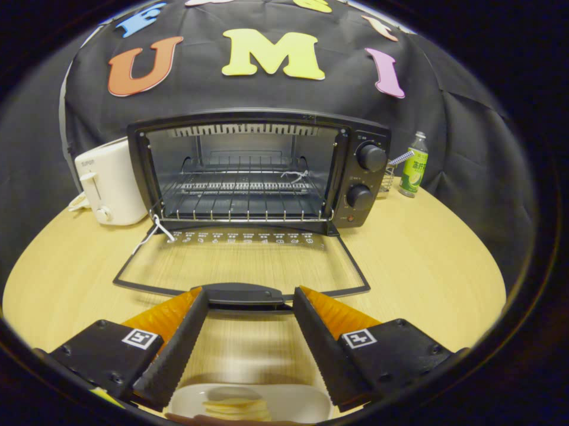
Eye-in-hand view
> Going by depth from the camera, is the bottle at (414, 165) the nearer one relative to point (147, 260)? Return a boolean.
false
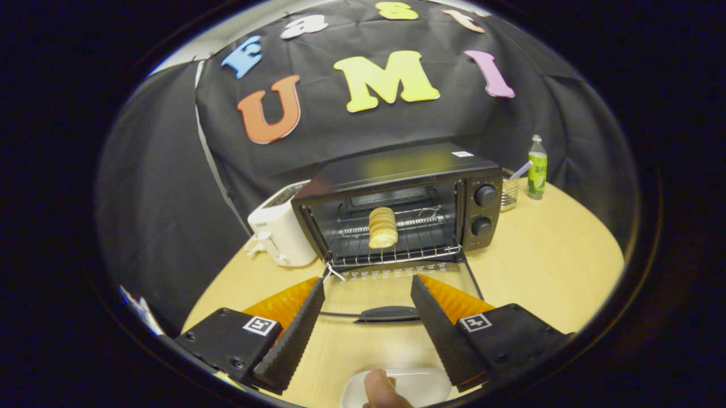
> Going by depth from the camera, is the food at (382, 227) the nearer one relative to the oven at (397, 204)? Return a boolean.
true
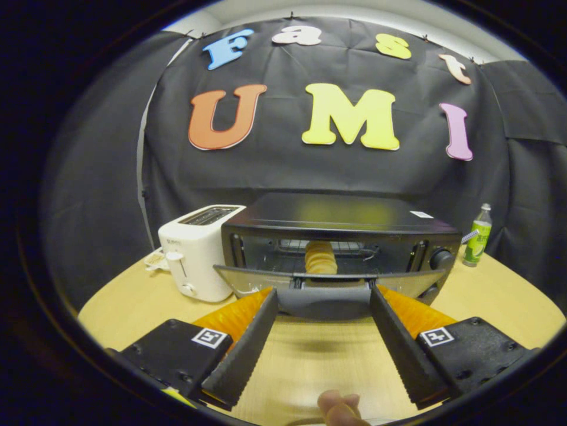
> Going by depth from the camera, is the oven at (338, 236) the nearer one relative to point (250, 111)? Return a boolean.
true
